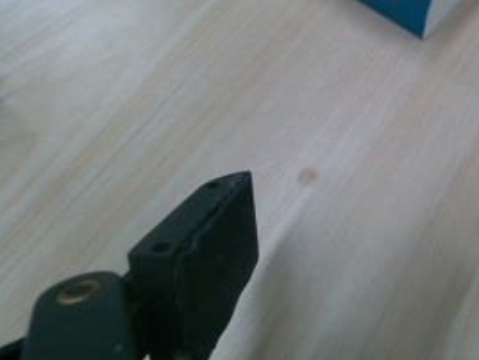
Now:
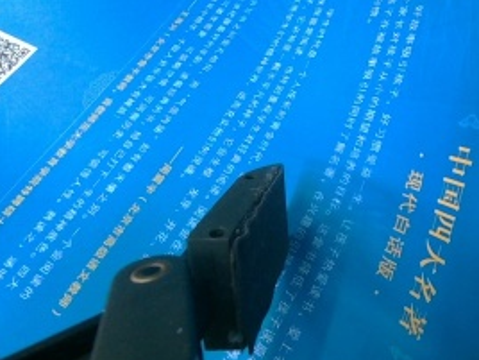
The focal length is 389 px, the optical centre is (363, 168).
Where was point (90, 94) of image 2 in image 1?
out of view
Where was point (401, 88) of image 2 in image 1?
out of view
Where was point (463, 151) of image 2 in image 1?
out of view
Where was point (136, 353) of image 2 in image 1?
on the gripper
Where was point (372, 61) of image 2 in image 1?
out of view
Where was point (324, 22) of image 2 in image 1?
out of view
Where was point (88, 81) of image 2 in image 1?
out of view
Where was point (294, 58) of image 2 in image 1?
out of view
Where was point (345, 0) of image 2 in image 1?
out of view
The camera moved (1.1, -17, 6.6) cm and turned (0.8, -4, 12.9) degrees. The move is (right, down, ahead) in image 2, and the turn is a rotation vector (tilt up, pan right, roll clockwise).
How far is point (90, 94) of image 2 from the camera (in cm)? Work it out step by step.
Same point in image 1: out of view, so can't triangulate
Depth ≈ 14.9 cm
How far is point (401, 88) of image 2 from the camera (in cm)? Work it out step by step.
Same point in image 1: out of view, so can't triangulate
Depth ≈ 10.1 cm
